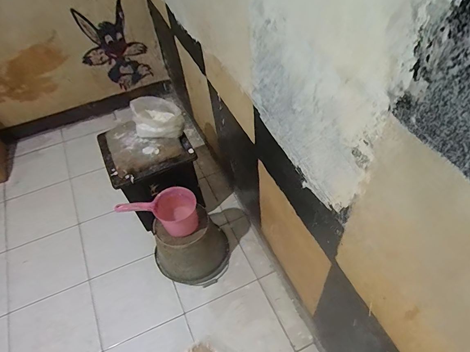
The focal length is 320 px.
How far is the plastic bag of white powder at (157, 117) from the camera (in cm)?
114.4
